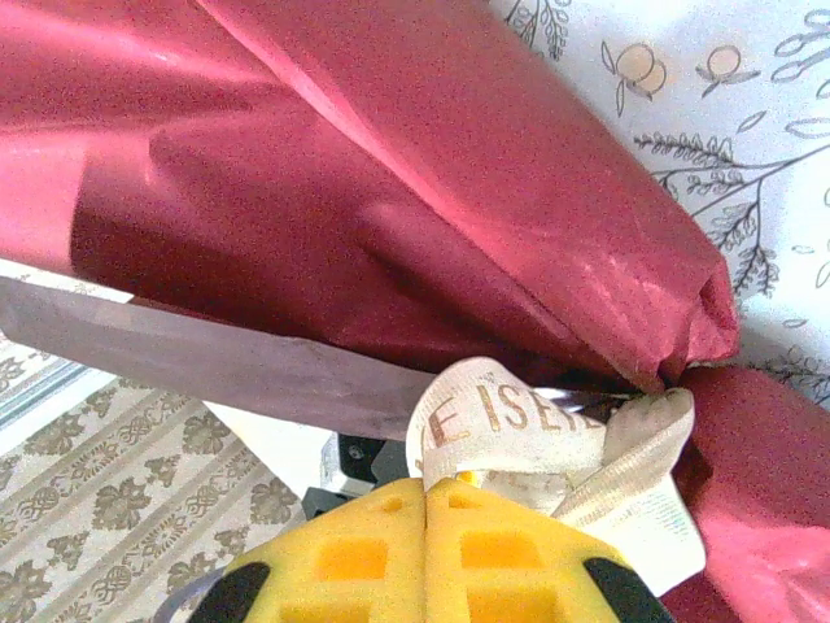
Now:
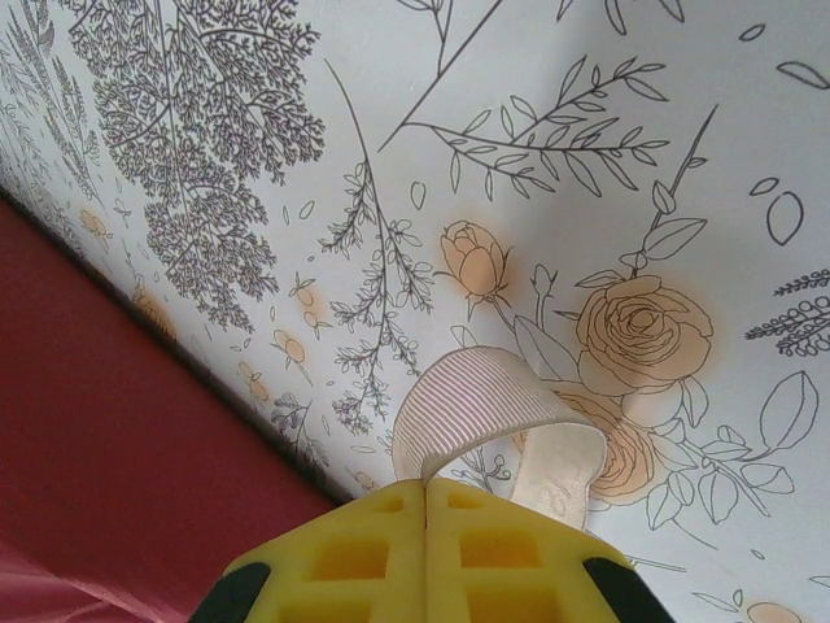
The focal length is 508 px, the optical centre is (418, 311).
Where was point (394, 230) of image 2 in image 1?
out of view
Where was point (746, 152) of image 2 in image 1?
out of view
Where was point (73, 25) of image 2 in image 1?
out of view
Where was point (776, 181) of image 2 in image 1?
out of view
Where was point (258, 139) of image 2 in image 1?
out of view
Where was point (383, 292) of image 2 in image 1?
out of view
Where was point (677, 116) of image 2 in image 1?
out of view
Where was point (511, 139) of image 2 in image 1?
out of view
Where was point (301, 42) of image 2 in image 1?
out of view
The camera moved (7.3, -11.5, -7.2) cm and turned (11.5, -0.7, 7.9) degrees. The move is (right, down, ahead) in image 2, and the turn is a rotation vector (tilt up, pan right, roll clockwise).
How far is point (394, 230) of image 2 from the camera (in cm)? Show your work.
Same point in image 1: out of view, so can't triangulate
Depth ~ 12.7 cm
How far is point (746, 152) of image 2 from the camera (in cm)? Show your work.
Same point in image 1: out of view, so can't triangulate
Depth ~ 7.8 cm
